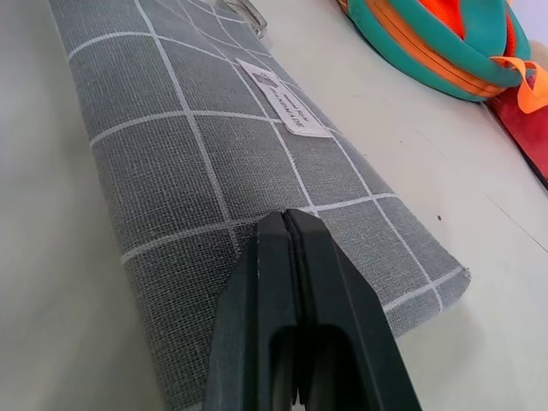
Depth of pixel x=32, y=117 from the viewer? In inches, please. Leave out the unit.
4.5
Could you estimate how far pixel x=279, y=175 is from the camera? In inches, please. Leave out the unit.
4.4
distance from camera to pixel x=378, y=303? In inches, please. Leave out the unit.
2.5
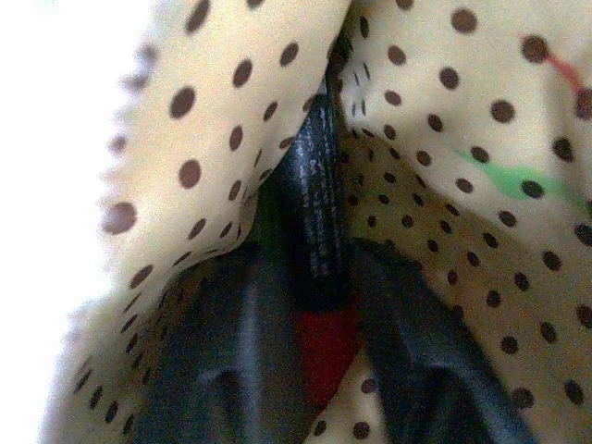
Depth of pixel x=497, y=211 from the viewer? In inches, please. Leave out the unit.
3.1
Could you estimate how far pixel x=89, y=389 is from the camera? In inches, please. Leave out the unit.
2.6
distance from camera to pixel x=322, y=211? In inches, please. Leave out the unit.
3.7
